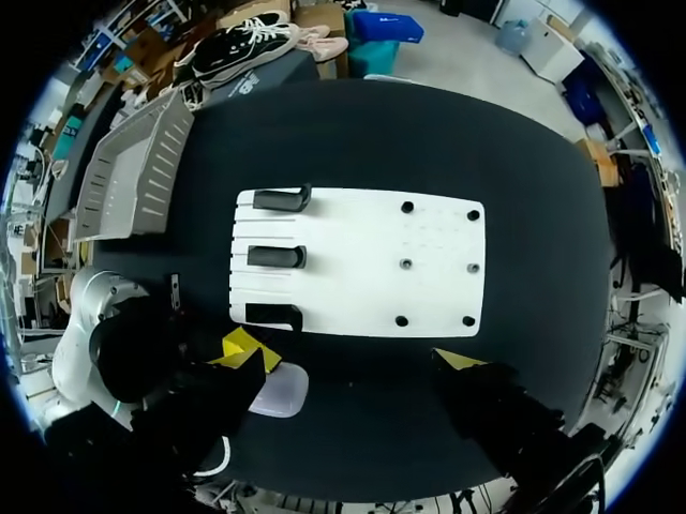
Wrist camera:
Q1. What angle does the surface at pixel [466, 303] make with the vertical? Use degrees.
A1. About 89 degrees

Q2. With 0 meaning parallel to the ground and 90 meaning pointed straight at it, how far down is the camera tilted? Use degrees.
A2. About 84 degrees

